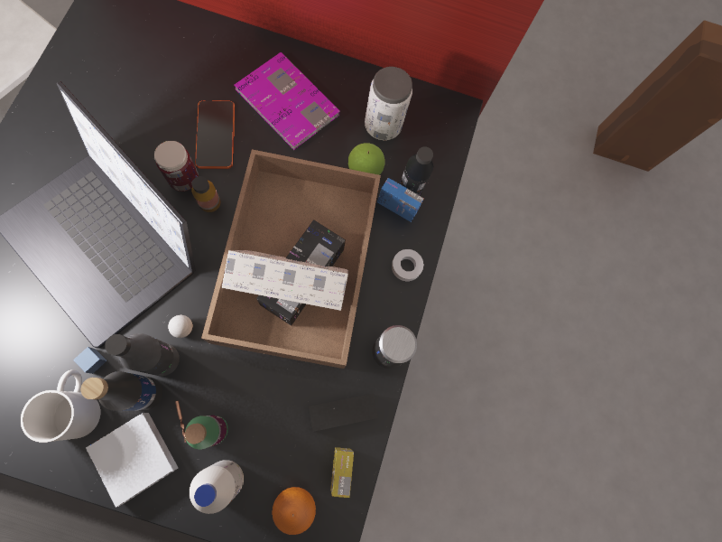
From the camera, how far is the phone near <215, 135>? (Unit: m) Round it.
Around 1.06 m.
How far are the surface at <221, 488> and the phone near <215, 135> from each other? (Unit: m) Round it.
Around 0.70 m.
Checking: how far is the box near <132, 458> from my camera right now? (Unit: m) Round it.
Around 0.86 m.
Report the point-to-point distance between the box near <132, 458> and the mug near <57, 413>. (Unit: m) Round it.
Around 0.17 m.
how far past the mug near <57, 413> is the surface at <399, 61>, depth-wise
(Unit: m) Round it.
Around 0.23 m.
